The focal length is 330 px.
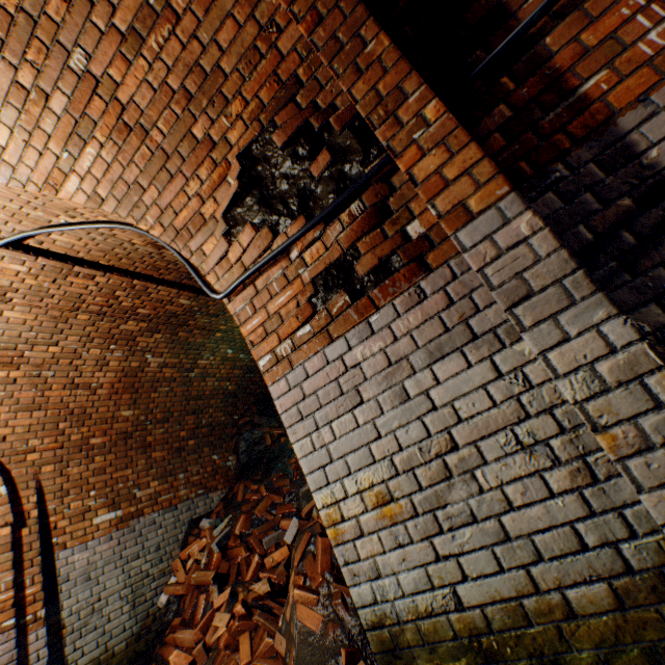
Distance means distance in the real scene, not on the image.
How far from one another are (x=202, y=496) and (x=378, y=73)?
6713 mm

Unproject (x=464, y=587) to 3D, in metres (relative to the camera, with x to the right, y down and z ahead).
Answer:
(0.55, 1.05, 1.37)

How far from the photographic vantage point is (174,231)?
2.38 metres

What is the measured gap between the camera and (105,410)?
5188 mm

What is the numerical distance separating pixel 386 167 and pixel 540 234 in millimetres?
830

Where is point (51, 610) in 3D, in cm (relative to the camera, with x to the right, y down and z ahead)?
(-335, 331, 396)

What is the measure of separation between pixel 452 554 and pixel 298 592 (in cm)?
207

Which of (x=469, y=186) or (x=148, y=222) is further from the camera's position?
(x=148, y=222)

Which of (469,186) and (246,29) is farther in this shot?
(246,29)

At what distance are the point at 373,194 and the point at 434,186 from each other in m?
0.41

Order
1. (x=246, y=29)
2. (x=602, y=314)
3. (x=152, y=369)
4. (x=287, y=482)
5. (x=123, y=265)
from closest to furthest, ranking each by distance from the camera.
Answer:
1. (x=602, y=314)
2. (x=246, y=29)
3. (x=123, y=265)
4. (x=287, y=482)
5. (x=152, y=369)

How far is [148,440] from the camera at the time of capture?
18.7 feet

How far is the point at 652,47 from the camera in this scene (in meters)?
1.21

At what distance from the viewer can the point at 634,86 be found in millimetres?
1228

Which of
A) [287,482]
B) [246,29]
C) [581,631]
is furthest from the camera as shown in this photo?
[287,482]

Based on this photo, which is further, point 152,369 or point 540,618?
point 152,369

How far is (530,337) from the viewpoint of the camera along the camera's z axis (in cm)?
115

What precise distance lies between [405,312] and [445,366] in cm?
32

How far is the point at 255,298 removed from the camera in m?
2.14

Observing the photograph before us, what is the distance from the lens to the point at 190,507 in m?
5.82

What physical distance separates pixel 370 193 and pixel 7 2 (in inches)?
90.7

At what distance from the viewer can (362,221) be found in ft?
5.68

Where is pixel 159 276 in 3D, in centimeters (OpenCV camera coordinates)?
(-231, -74, 444)
